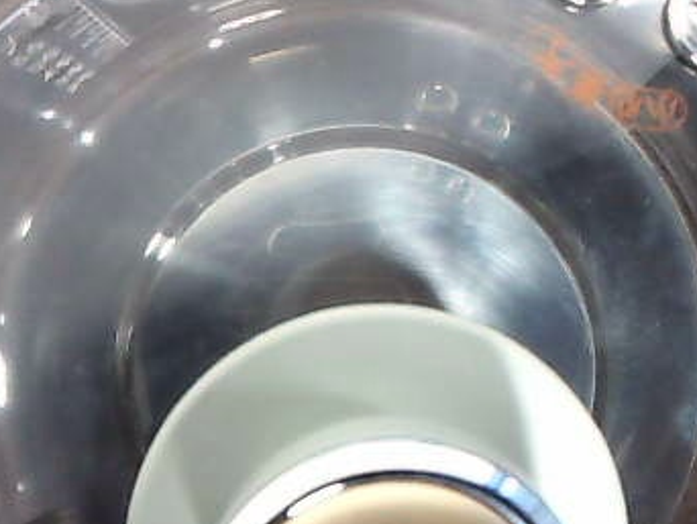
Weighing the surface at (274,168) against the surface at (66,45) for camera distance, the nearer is the surface at (66,45).
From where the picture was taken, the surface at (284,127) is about twenty-four centimetres away.
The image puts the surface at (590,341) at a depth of twenty-six centimetres.
